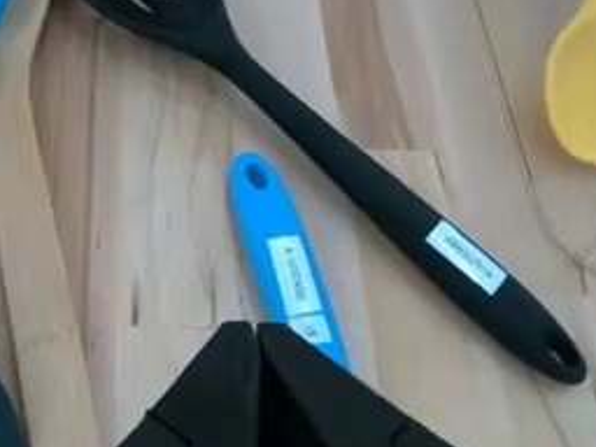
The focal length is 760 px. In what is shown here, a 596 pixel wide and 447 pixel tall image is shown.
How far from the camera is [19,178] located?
0.848 feet

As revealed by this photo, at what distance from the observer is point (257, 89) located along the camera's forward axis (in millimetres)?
295

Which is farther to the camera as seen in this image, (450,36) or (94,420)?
(450,36)

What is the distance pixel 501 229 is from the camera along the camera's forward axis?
30.5 cm

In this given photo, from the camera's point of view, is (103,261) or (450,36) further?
(450,36)

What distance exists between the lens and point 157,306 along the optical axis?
9.90 inches

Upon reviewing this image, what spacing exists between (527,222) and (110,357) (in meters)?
0.17

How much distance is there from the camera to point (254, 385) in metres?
0.08

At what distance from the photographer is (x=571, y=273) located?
0.30m

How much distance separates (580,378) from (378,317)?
0.228ft

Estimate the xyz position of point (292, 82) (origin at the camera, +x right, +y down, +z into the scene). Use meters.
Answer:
(-0.003, -0.058, 0.317)

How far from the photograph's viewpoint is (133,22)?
29.9 cm

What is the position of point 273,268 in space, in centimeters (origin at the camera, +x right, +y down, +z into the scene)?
(-0.9, 1.5, 25.6)

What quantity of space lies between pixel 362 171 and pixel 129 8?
11.5cm

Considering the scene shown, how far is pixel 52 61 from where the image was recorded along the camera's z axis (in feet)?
0.96

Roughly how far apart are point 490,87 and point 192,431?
11.79 inches

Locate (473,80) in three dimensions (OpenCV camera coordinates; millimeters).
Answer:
(74, -62, 343)

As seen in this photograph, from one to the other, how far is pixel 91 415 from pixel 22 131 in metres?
0.11

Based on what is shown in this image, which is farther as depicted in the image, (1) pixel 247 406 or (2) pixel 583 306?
(2) pixel 583 306

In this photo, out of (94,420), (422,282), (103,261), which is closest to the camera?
(94,420)

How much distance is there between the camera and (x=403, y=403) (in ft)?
0.84

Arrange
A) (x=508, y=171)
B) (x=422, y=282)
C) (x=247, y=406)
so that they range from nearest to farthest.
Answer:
1. (x=247, y=406)
2. (x=422, y=282)
3. (x=508, y=171)
